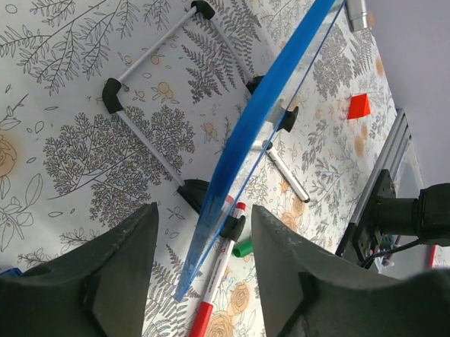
Query: Find: distance between gripper tips and the marker at pixel <218, 271>.
Result: 16.3 centimetres.
